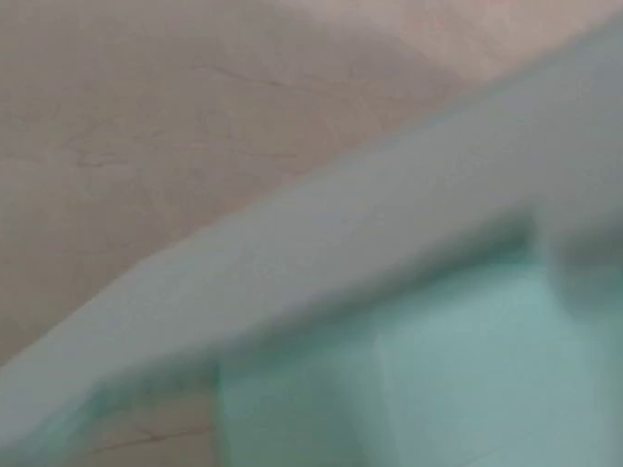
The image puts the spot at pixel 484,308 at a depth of 148 millimeters.
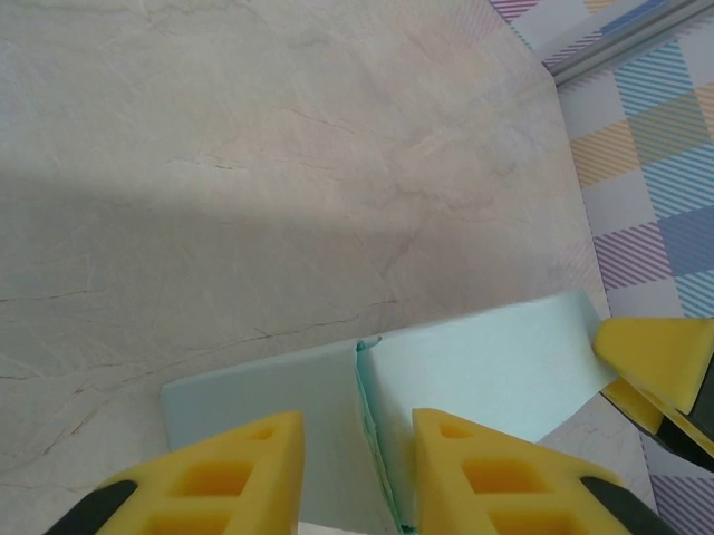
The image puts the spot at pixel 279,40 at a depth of 252 millimeters.
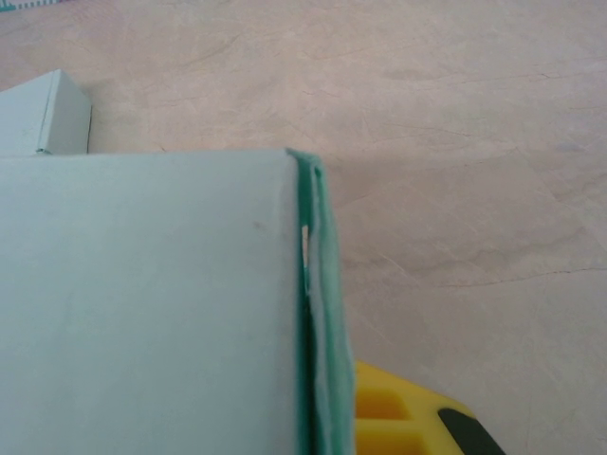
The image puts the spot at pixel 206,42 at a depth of 359 millimeters.
